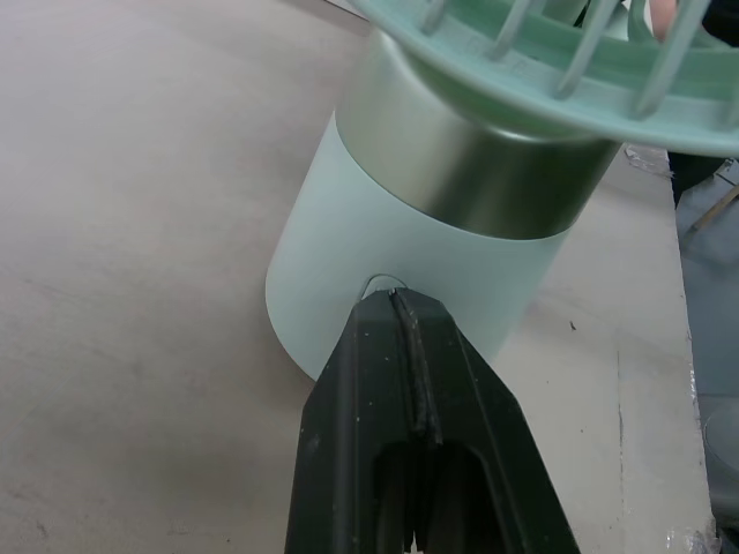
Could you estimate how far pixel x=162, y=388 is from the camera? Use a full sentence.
The estimated depth of pixel x=162, y=388 from the camera is 117 millimetres.

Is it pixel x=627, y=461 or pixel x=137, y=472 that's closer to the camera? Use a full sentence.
Of pixel x=627, y=461 and pixel x=137, y=472, the shallower in depth is pixel x=137, y=472.

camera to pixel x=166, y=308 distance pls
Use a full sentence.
As far as I can tell, pixel x=166, y=308 is 132 millimetres from the camera.

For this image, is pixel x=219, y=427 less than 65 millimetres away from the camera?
nope

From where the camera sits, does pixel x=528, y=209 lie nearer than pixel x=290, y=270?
yep

